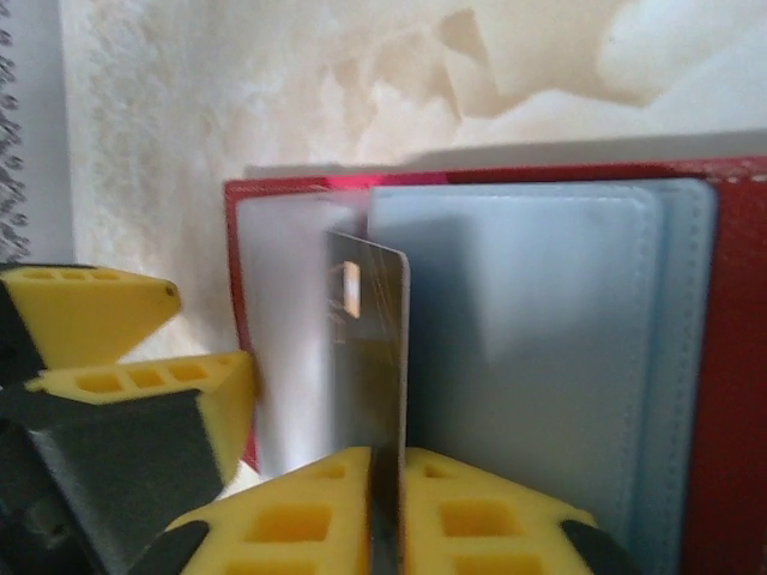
- Before grasping the open card holder near (734, 359), should you move the gripper right? (Y/N)
- Y.
- Could you tell me the side and height adjustment to line the gripper up with the credit card near (366, 349)? Round it.
- Lining the jaws up with the credit card near (366, 349) requires a translation of 0.00 metres left and 0.02 metres up.
- How far is the open card holder near (734, 359) displaced vertically from the end effector's aim, in the end effector frame? Round it.
- On the wrist cam picture, the open card holder near (734, 359) is away from where the fingers aim, vertically, by 0.04 metres up.
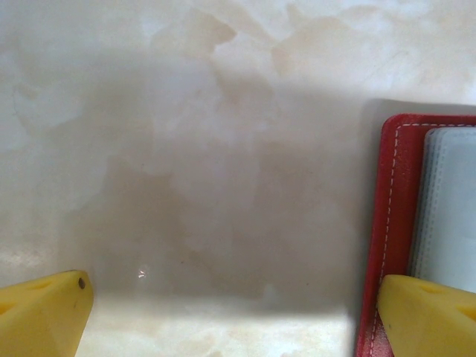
- Before grasping the wallet near (387, 223), should you move the gripper right? (Y/N)
- Y.
- How far is the wallet near (387, 223) displaced vertically from the end effector's aim, in the end effector frame? Round it.
- On the wrist cam picture, the wallet near (387, 223) is away from where the fingers aim, vertically, by 0.02 metres up.
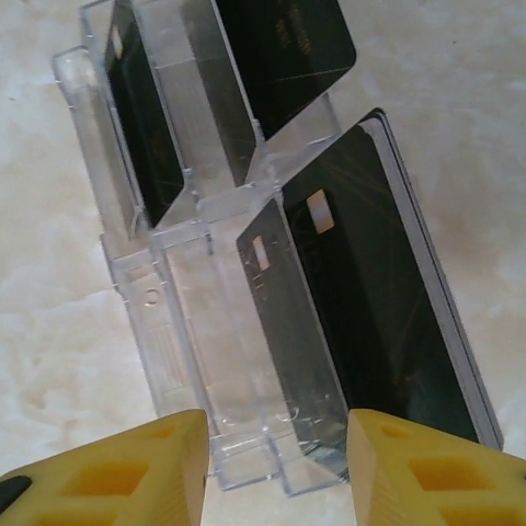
- Before grasping the black cards near (368, 330), should you move the gripper right? (Y/N)
- Y.
